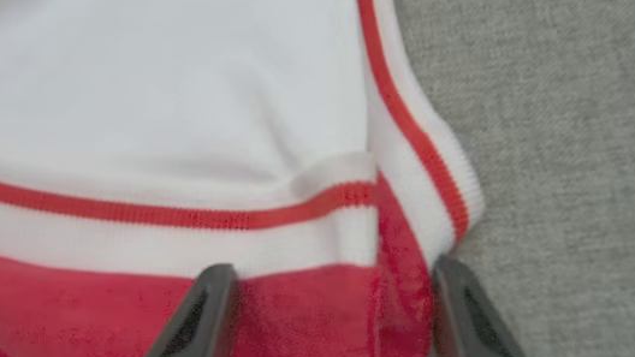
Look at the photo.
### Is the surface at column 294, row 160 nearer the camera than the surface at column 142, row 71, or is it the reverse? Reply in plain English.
Comparing how far the surface at column 294, row 160 and the surface at column 142, row 71 are from the camera, the nearer is the surface at column 294, row 160.

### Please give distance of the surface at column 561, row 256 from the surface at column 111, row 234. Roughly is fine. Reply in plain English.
Measured in 3D, the distance from the surface at column 561, row 256 to the surface at column 111, row 234 is 3 inches.

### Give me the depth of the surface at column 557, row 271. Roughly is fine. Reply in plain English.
In camera coordinates, the surface at column 557, row 271 has a depth of 4 inches.

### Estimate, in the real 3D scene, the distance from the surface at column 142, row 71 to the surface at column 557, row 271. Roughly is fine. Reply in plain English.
The distance separating the surface at column 142, row 71 and the surface at column 557, row 271 is roughly 4 inches.

